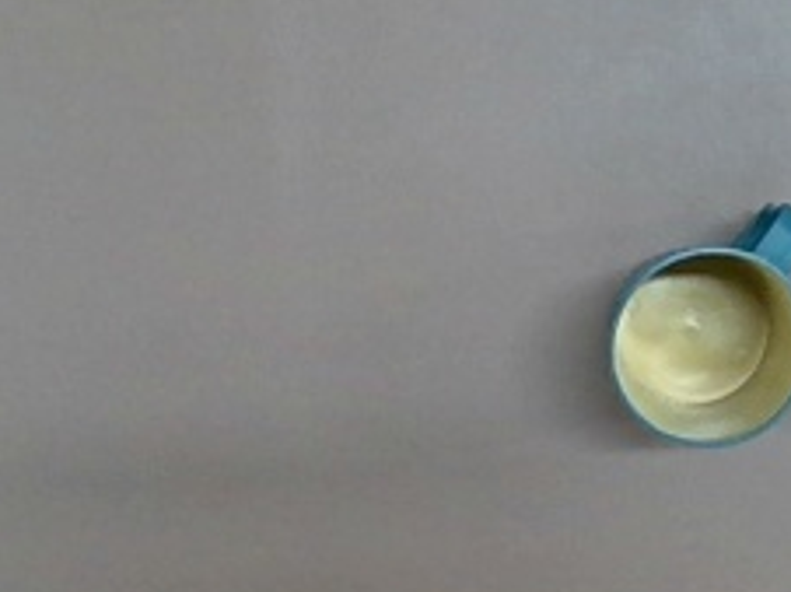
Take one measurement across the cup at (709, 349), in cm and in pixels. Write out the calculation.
True size ≈ 9.2 cm
Edges: (704, 446), (716, 247)
Apparent size = sqrt((716 - 704)^2 + (446 - 247)^2) = 199 px
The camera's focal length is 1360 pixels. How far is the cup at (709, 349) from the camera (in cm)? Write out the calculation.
Depth = focal length * true size / apparent size = 1360 * 9.2 / 199 = 62.9 cm
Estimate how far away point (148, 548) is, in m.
0.667
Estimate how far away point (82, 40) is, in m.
0.619
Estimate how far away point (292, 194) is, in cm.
63.2
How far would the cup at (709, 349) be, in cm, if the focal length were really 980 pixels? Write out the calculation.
Depth = focal length * true size / apparent size = 980 * 9.2 / 199 = 45.3 cm
